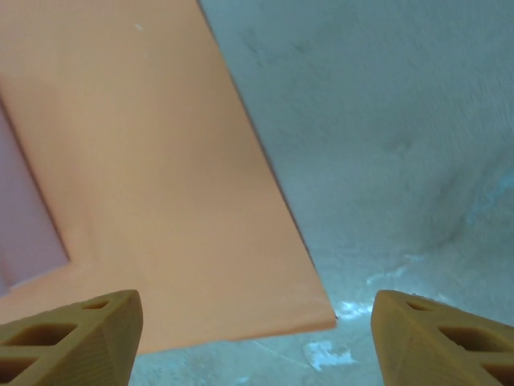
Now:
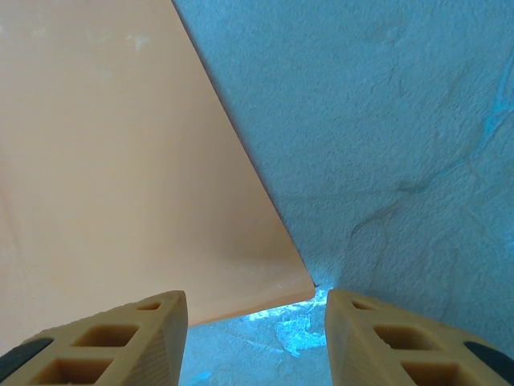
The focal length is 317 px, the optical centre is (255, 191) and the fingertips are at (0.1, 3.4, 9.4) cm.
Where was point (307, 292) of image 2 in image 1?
[329, 323]
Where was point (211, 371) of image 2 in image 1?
[249, 377]
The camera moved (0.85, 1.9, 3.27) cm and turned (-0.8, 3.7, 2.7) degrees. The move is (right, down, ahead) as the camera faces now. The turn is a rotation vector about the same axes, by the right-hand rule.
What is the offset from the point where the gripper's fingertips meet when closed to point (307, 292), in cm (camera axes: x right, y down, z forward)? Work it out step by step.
Same point in image 1: (329, 323)
Lens distortion: small
Corrected for the turn = (329, 323) rotated by (0.8, -3.7, -2.7) degrees = (313, 313)
Parallax in y = 313 − 292 = 21 px
Pixels from centre = 313 − 191 = 122 px
Depth = (focal length × move down − pixels from centre × move ahead) / parallax = (317 × 1.9 − 122 × 3.27) / 21 = (602.3 − 398.94) / 21 = 203.36 / 21 = 9.7 cm
Right of the camera = (x − centre x) × depth / focal length = (307 − 255) × 9.7 / 317 = 1.6 cm
Down from the camera = (y − centre y) × depth / focal length = (292 − 191) × 9.7 / 317 = 3.1 cm
Offset = (right, down, depth) − fingertips = (1.6, 3.1, 9.7) − (0.1, 3.4, 9.4) = (1.5, -0.3, 0.3) cm
Between the fingers? yes
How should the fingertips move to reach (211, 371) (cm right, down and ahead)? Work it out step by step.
Same point in image 1: (249, 377)
Lens distortion: small
Corrected for the turn = (249, 377) rotated by (0.8, -3.7, -2.7) degrees = (237, 372)
Parallax in x = 237 − 211 = 26 px
Pixels from centre = 237 − 255 = -18 px
Depth = (focal length × move right − pixels from centre × move ahead) / parallax = (317 × 0.85 − (-18) × 3.27) / 26 = (269.45 − (-58.86)) / 26 = 328.31 / 26 = 12.6 cm
Right of the camera = (x − centre x) × depth / focal length = (211 − 255) × 12.6 / 317 = -1.7 cm
Down from the camera = (y − centre y) × depth / focal length = (371 − 191) × 12.6 / 317 = 7.2 cm
Offset = (right, down, depth) − fingertips = (-1.7, 7.2, 12.6) − (0.1, 3.4, 9.4) = (-1.8, 3.8, 3.2) cm
Between the fingers? no
